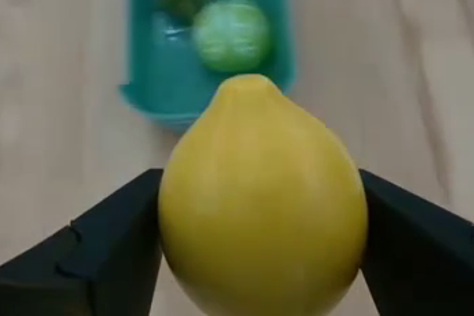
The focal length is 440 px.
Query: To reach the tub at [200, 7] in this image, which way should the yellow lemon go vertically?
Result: up
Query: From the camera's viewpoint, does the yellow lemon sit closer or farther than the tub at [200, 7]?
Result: closer
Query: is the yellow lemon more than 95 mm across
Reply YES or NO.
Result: NO
